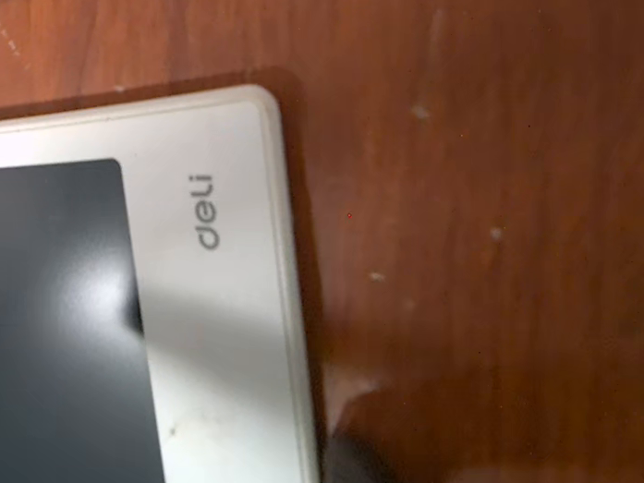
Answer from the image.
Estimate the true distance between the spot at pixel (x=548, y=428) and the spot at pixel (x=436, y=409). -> The spot at pixel (x=548, y=428) and the spot at pixel (x=436, y=409) are 1.3 centimeters apart.
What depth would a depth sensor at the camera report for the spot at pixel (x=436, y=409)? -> From the viewpoint of this photo, the spot at pixel (x=436, y=409) is 9.8 centimeters away.
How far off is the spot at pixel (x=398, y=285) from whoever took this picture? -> Relative to the camera, the spot at pixel (x=398, y=285) sits at a depth of 9.3 centimeters.
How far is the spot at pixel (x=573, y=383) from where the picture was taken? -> From the viewpoint of this photo, the spot at pixel (x=573, y=383) is 9.1 centimeters away.
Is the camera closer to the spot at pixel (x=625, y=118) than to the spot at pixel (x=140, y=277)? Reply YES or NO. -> YES
